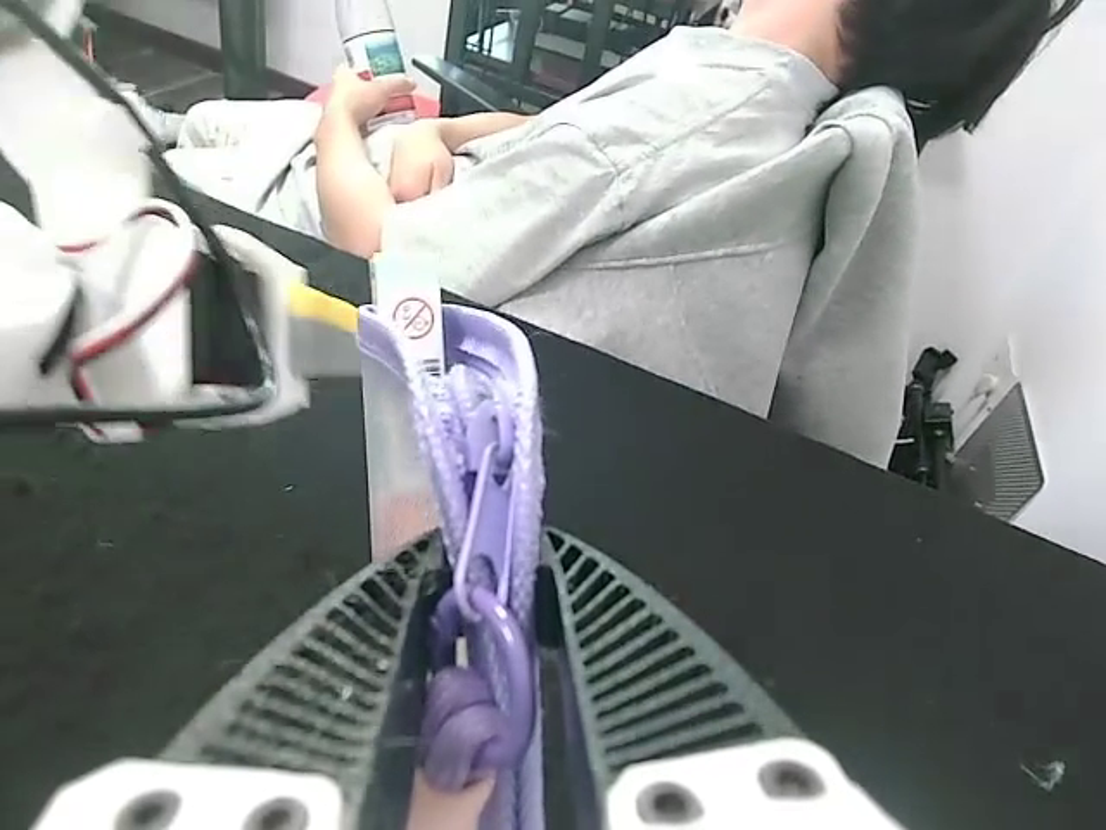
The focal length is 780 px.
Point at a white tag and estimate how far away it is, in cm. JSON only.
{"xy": [405, 289], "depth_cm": 15.3}
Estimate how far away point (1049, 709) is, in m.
0.379
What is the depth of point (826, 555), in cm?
42.6
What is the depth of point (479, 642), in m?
0.116
